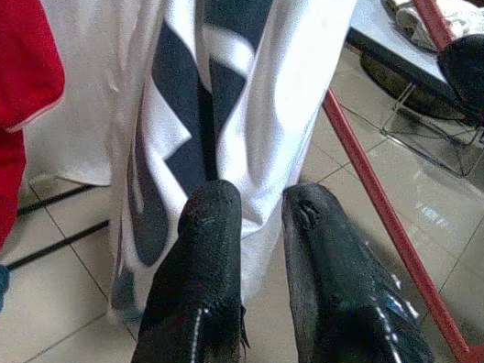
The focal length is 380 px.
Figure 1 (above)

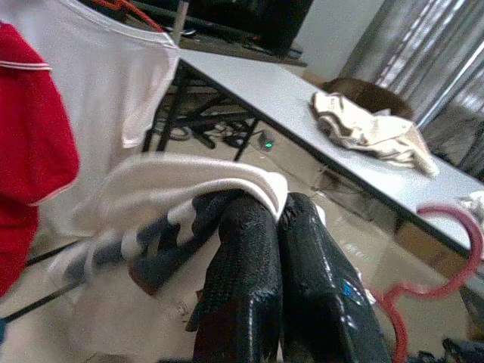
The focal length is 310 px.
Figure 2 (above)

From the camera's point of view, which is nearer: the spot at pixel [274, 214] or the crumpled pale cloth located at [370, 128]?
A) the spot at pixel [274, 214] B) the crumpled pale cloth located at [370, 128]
A
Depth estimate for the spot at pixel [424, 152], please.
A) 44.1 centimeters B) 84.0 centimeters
B
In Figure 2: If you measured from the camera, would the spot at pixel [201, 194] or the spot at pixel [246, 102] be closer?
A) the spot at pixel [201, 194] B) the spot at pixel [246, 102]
A
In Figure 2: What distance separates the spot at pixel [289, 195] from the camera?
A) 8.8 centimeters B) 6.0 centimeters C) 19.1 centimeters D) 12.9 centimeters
A
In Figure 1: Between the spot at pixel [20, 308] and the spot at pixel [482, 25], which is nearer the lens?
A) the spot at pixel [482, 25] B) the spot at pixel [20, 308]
A
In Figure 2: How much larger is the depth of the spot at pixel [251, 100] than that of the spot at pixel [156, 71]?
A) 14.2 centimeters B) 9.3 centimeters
A
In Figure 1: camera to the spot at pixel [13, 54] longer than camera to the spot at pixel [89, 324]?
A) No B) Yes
A
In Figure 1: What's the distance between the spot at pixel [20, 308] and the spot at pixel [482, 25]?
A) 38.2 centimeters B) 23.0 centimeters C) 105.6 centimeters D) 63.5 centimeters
C
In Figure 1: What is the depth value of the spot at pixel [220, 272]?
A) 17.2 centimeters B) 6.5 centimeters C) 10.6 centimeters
B
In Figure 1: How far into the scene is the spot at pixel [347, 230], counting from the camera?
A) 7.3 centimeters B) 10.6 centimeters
A
